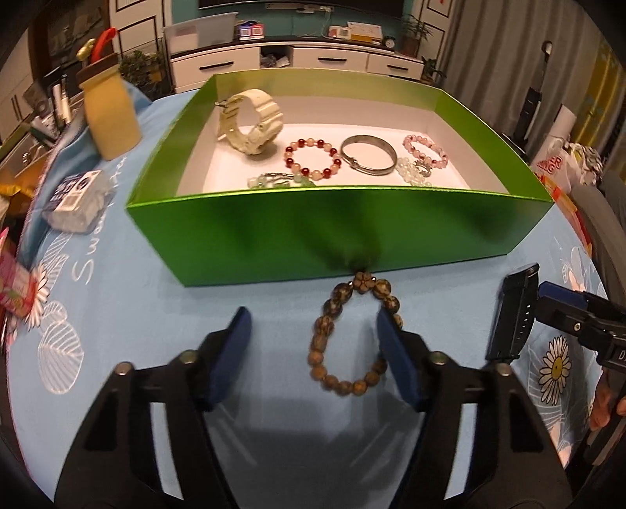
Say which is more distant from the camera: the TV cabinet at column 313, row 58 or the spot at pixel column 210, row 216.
TV cabinet at column 313, row 58
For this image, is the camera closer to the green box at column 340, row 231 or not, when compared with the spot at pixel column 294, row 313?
Yes
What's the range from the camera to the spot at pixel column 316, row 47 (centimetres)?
128.9
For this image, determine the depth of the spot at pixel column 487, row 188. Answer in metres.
0.193
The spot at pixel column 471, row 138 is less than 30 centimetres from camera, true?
Yes
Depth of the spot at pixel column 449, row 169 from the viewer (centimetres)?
23.9
